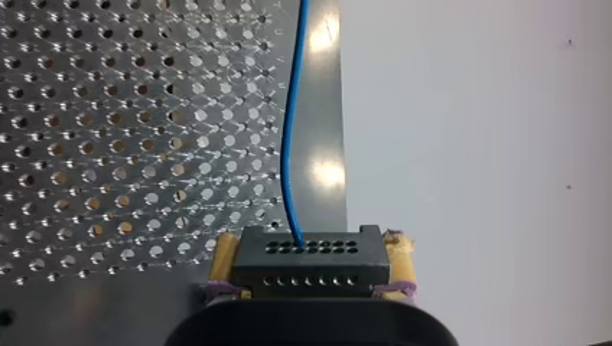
distant one of the surface at 430,26, the surface at 214,224	The surface at 430,26.
distant one of the surface at 225,227, the surface at 451,116	The surface at 451,116.
distant one of the surface at 145,265, the surface at 492,120	The surface at 492,120.
depth to the surface at 142,154	0.319 m.
true distance the surface at 430,26 to the surface at 142,154	0.972 m.
